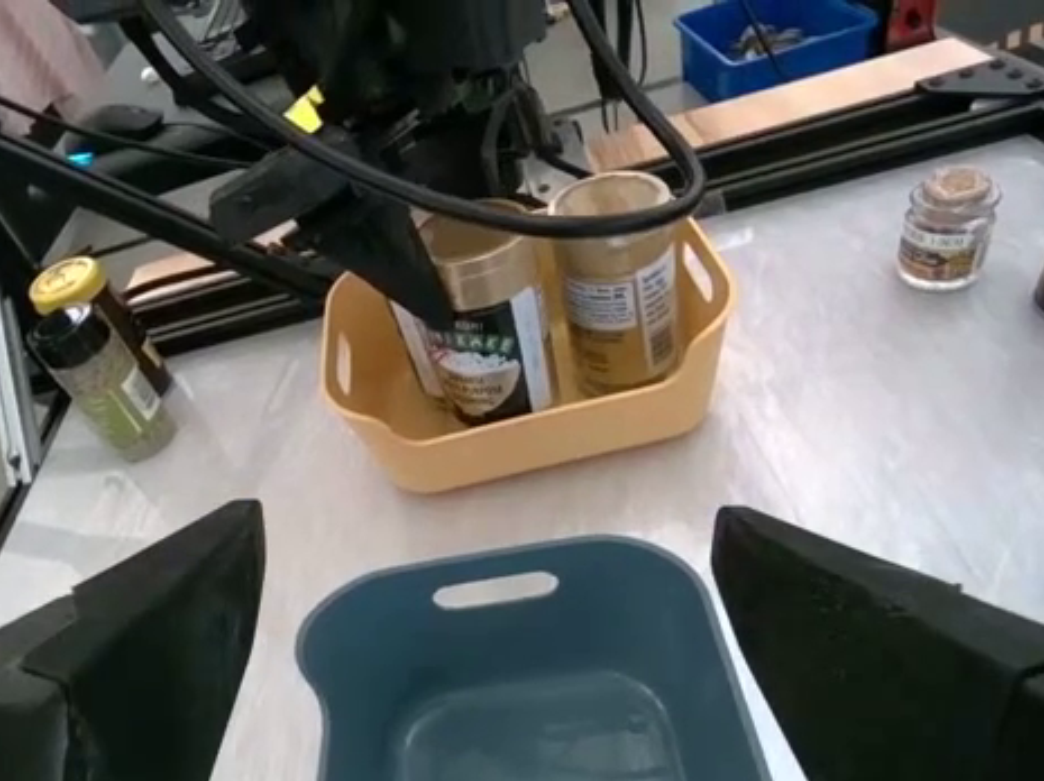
Question: Tapping the dark-blue bin at pixel (x=831, y=43) on its right edge sends it which way, toward the centre or away from the centre of the image?
Answer: Toward the centre.

Question: Which side of the photo is the jar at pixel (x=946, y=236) not on, left or right?
Answer: Left.

